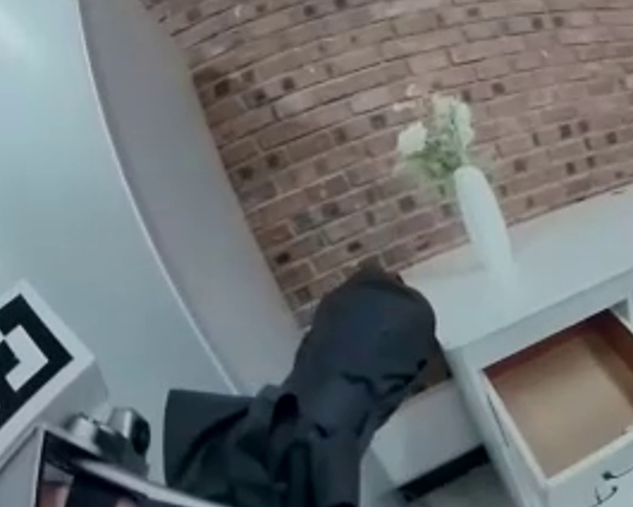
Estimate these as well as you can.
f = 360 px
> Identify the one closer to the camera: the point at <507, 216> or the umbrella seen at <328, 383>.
The umbrella seen at <328, 383>.
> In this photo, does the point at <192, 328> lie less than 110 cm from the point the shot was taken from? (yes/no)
Yes.
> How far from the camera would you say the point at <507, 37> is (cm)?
93.2 cm.
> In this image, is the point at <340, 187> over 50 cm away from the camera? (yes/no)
Yes.
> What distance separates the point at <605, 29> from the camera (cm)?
89.0 cm.
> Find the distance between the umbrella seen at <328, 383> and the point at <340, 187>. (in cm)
86.6 cm.
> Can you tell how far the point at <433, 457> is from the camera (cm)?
102.9 cm.
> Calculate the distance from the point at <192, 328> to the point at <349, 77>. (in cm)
80.0 cm.
